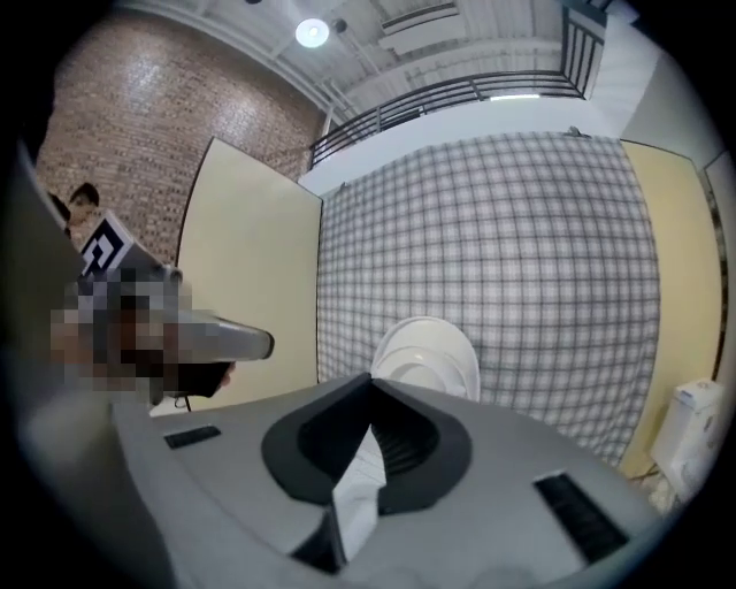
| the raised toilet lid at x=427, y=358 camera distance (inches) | 19 |
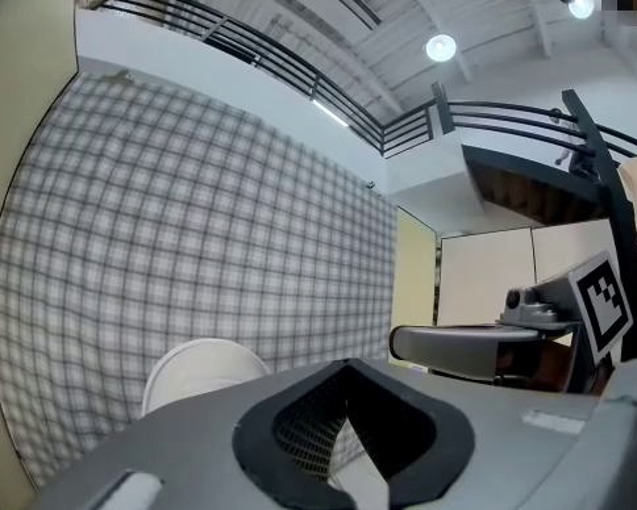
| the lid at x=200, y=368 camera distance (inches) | 15 |
